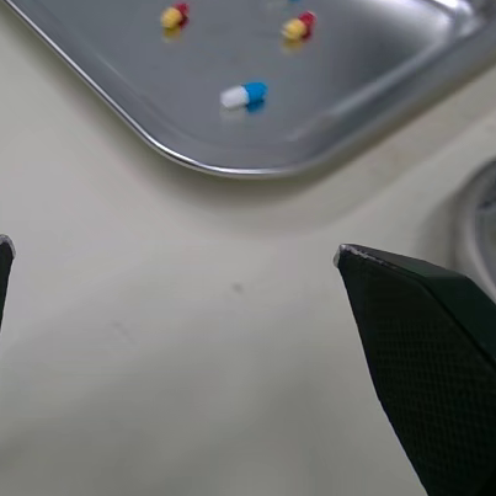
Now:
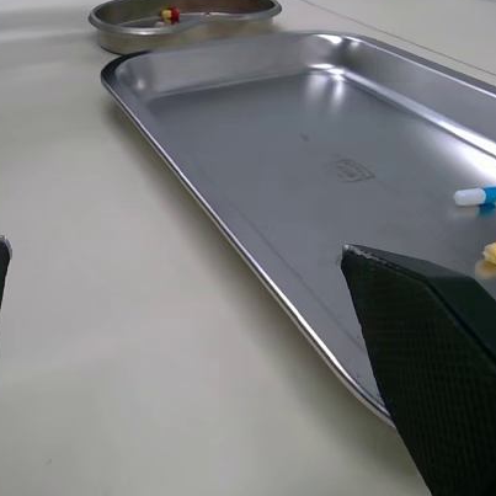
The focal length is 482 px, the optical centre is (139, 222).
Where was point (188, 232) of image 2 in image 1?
[44, 66]
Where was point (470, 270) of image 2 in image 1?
[274, 49]
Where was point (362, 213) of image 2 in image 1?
[192, 19]
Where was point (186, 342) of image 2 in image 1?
[49, 153]
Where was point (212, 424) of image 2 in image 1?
[73, 203]
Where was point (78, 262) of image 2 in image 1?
out of view
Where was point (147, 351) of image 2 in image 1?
[19, 166]
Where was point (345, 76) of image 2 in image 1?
out of view
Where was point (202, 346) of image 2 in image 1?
[62, 153]
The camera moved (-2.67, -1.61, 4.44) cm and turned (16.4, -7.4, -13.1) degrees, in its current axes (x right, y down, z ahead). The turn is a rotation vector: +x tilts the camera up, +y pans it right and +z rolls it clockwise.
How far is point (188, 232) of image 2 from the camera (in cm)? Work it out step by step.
Same point in image 1: (44, 66)
Lens distortion: small
Without the rotation = (44, 66) rotated by (-16.4, 7.4, 13.1) degrees = (131, 200)
Parallax in x = 131 − 188 = -57 px
Pixels from centre = 131 − 139 = -8 px
Depth = (focal length × move right − pixels from centre × move ahead) ÷ parallax = (482 × (-2.67) − (-8) × 4.44) ÷ (-57) = (-1286.94 − (-35.52)) ÷ (-57) = -1251.42 ÷ (-57) = 22.0 cm
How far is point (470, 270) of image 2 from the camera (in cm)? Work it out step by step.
Same point in image 1: (274, 49)
Lens distortion: too large to triangulate
Estimated depth ≈ 19.0 cm
